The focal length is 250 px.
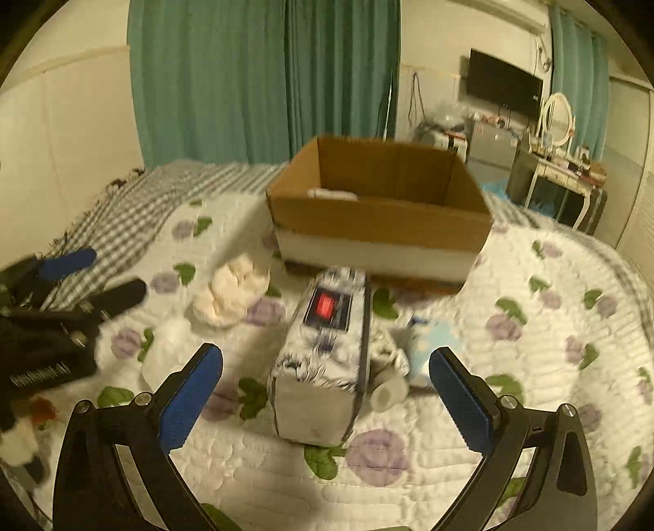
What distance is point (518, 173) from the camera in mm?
1563

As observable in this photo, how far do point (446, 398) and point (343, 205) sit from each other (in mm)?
184

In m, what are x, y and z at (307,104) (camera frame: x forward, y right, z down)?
(1.829, -0.162, -1.493)

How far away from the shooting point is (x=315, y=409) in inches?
5.04

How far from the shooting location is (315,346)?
14.2 centimetres

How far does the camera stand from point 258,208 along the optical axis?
0.39 meters

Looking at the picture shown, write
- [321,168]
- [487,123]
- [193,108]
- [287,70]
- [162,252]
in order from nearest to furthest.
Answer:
[162,252] → [321,168] → [193,108] → [487,123] → [287,70]

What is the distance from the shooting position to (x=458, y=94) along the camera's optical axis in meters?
1.46

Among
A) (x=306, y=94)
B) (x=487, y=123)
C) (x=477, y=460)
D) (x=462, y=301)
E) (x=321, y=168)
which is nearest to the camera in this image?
(x=477, y=460)

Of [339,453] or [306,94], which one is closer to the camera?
[339,453]

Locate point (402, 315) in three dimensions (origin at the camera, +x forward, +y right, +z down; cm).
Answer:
(27.1, 8.5, 4.4)

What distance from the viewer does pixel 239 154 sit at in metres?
1.32

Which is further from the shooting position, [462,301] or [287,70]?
[287,70]

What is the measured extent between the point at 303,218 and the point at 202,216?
236 mm

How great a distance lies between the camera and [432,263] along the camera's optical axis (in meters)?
0.26

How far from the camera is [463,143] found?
1.41 meters

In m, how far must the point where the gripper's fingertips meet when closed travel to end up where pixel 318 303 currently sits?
0.05

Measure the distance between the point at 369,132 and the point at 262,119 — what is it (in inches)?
37.30

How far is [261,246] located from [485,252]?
333 millimetres

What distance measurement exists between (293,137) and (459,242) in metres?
2.18

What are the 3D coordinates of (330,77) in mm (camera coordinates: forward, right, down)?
(1663, 32, -1686)

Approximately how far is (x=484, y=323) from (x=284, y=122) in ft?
7.08

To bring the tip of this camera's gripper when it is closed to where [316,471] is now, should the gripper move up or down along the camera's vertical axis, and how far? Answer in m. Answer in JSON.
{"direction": "down", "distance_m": 0.110}

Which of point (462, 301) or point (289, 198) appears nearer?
point (289, 198)

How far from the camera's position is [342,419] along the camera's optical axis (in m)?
0.13

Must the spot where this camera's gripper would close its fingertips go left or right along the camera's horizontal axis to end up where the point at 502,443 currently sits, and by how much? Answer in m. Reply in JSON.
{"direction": "right", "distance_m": 0.049}

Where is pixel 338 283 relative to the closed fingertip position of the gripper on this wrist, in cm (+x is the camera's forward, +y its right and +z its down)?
(6.1, 0.8, -3.1)
